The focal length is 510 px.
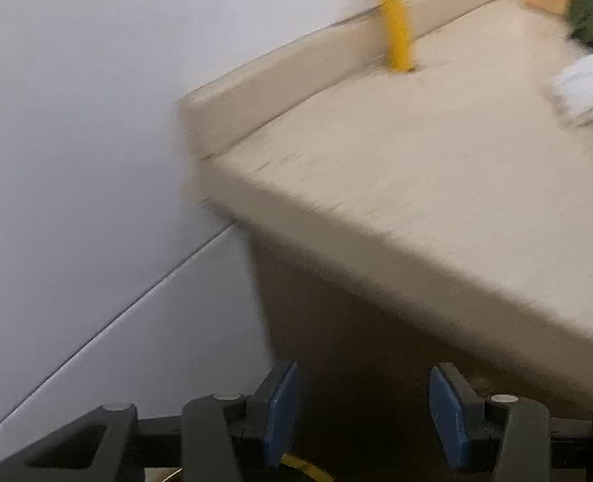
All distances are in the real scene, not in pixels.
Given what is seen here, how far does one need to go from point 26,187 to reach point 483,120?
11.68 inches

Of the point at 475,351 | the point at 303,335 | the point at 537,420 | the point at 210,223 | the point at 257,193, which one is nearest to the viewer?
the point at 537,420

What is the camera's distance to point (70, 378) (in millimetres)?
312

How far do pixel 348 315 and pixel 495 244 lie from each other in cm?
16.6

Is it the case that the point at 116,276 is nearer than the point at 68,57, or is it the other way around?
the point at 68,57

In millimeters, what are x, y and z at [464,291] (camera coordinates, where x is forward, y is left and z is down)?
(234, -80, 24)

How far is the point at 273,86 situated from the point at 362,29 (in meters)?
0.107

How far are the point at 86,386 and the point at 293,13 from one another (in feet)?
0.992

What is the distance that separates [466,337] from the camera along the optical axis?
25.7 cm

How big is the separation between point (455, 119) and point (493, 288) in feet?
0.516

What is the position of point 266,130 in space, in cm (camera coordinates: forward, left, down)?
(34.1, 2.1, -7.5)

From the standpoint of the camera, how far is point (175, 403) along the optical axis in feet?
1.361

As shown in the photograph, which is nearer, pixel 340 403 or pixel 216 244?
pixel 216 244

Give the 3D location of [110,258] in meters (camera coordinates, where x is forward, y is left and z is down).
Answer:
(0.308, 0.119, 0.010)

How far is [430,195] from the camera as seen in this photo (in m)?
0.275

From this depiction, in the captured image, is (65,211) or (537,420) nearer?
(537,420)

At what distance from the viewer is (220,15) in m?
0.295

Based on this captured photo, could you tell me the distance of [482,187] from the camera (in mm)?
277

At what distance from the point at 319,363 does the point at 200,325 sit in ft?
0.403

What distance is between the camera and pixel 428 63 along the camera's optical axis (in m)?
0.409

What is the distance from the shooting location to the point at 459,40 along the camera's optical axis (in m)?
0.451

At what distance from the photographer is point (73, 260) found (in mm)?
285

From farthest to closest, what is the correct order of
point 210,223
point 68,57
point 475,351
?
point 210,223
point 475,351
point 68,57
